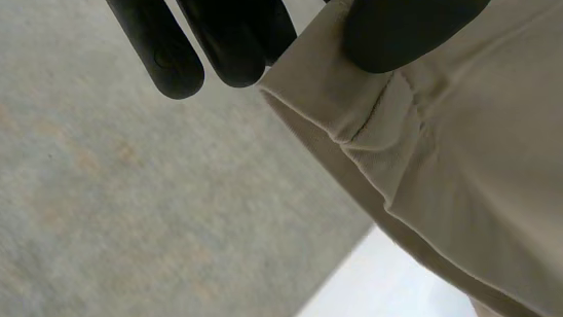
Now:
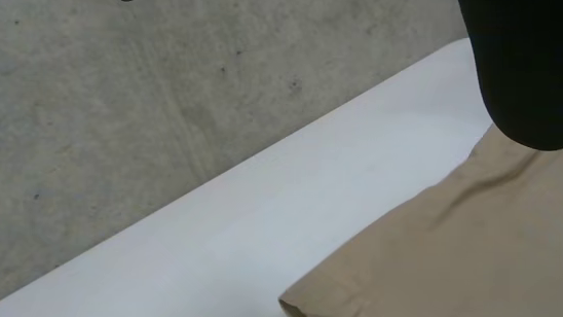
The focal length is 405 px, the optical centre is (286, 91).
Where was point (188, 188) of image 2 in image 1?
[369, 226]
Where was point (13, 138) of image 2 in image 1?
[238, 228]
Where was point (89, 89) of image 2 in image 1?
[274, 174]
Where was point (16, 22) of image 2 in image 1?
[213, 144]
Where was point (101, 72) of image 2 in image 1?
[278, 159]
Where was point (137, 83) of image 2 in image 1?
[305, 158]
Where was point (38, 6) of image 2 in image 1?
[222, 128]
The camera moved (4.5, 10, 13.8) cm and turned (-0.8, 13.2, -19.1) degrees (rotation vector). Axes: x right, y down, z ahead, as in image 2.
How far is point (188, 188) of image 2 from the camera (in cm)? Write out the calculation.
Match in image 1: (369, 226)
Lens distortion: small
Without the rotation = (369, 226) rotated by (0.8, -13.2, 19.1) degrees = (229, 223)
Disparity in x = 229 − 188 = 41 px
Pixels from centre = 229 − 286 = -57 px
Depth = (focal length × move right − pixels from centre × move ahead) / disparity = (405 × 4.5 − (-57) × 13.8) / 41 = (1822.5 − (-786.6)) / 41 = 2609.1 / 41 = 63.6 cm
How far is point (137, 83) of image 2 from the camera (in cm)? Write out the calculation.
Match in image 1: (305, 158)
Lens distortion: small
Without the rotation = (305, 158) rotated by (0.8, -13.2, 19.1) degrees = (190, 141)
Disparity in y = 141 − 83 = 58 px
Pixels from centre = 141 − 91 = 50 px
Depth = (focal length × move down − pixels from centre × move ahead) / disparity = (405 × 10 − 50 × 13.8) / 58 = (4050 − 690) / 58 = 3360 / 58 = 57.9 cm
